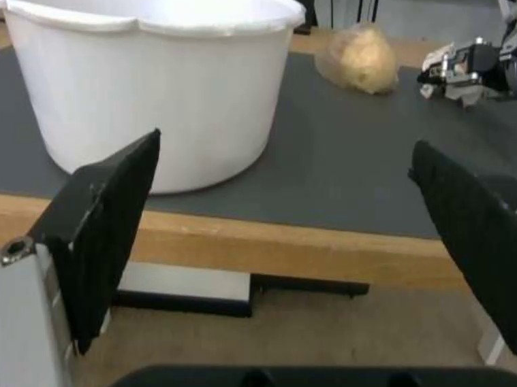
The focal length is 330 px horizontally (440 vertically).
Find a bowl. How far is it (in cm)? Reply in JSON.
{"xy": [137, 74], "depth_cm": 18.3}
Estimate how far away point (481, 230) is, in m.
0.09
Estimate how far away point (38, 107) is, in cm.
22.2
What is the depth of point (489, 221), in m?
0.09
